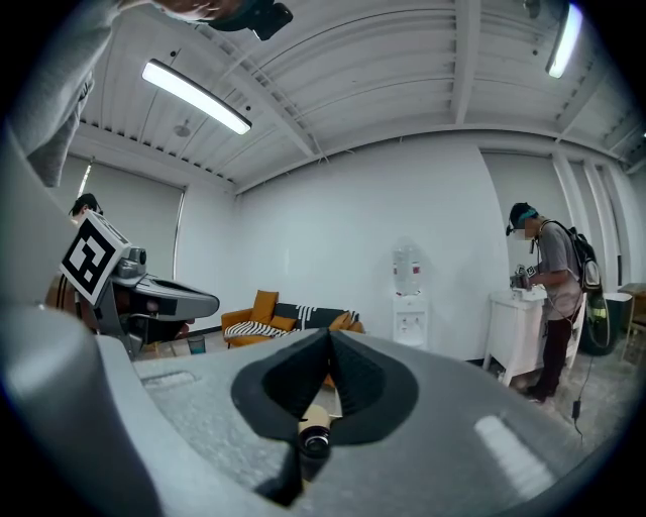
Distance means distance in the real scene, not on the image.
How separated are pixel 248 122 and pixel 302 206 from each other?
128.7cm

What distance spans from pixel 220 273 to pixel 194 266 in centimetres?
51.7

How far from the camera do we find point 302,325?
1835 mm

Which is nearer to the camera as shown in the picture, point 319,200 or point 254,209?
point 319,200

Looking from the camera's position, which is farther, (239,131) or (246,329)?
(246,329)

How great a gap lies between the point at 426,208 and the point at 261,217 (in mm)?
2526

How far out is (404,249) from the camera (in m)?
1.33

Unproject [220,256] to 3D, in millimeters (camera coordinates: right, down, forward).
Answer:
(-2025, 71, 2571)

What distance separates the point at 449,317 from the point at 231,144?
353.1 centimetres

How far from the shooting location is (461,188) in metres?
1.29

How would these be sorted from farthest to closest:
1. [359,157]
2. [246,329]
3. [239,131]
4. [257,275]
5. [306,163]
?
[257,275]
[306,163]
[359,157]
[246,329]
[239,131]

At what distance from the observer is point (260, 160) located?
7.229ft

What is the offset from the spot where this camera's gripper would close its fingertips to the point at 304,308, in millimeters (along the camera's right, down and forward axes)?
(-285, 682, 1836)

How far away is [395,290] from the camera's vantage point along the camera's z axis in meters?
1.40

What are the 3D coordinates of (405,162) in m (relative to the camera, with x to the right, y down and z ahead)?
(0.983, -1.136, 1.602)

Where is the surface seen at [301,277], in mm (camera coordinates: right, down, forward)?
(-344, 329, 2058)

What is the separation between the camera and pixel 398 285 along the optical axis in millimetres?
1346

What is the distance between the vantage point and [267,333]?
63.91 inches

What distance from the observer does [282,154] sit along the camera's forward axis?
6.998ft

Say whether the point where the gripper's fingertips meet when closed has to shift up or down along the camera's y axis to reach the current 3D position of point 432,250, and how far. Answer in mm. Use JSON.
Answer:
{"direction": "up", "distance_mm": 77}

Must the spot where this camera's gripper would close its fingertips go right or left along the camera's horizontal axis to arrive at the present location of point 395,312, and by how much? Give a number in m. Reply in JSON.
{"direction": "right", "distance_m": 0.615}

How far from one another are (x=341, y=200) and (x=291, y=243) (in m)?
0.95

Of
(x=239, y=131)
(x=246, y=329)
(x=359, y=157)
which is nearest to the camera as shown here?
(x=239, y=131)

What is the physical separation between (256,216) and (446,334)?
3288 mm

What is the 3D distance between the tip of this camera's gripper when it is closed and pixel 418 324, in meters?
1.43

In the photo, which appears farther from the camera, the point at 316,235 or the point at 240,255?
the point at 240,255

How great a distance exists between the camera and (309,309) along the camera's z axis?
1904mm
